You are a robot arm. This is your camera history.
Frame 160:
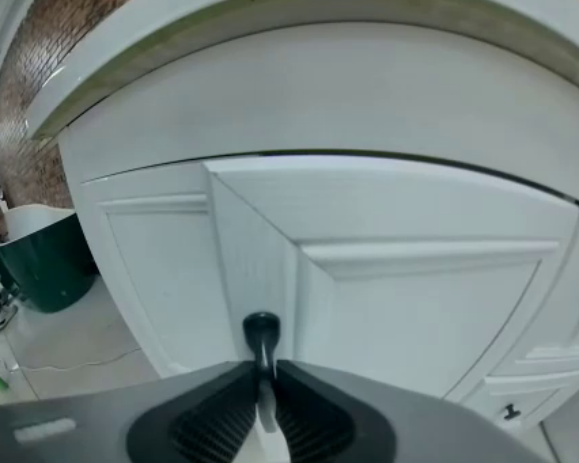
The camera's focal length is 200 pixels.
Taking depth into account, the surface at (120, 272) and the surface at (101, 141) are 20.7 cm apart.
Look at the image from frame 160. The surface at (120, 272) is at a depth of 27.0 cm.
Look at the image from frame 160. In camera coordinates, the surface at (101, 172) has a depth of 20.0 cm.
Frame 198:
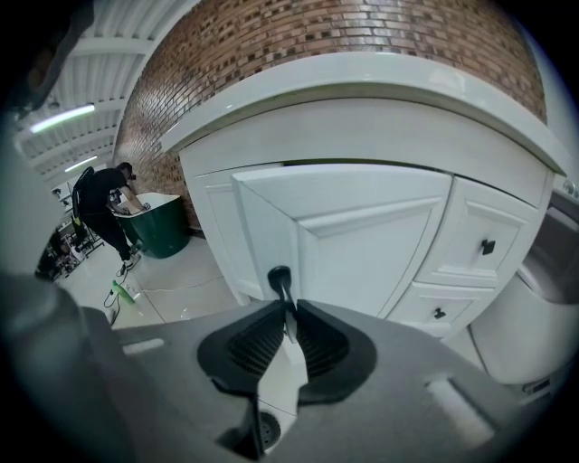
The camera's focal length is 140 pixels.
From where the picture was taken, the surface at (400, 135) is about 13.5 cm away.
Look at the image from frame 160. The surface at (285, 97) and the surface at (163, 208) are 16.3 cm apart.
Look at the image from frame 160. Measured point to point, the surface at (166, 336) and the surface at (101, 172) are 29.6 cm apart.
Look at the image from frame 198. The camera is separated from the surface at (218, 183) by 31.1 cm.
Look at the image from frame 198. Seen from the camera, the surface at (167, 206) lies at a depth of 96.6 cm.
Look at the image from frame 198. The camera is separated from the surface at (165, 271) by 94.3 cm.
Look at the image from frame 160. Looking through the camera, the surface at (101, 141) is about 18.2 cm away.
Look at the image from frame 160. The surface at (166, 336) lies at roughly 31.0 cm from the camera.
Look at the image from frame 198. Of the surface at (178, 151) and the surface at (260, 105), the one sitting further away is the surface at (178, 151).
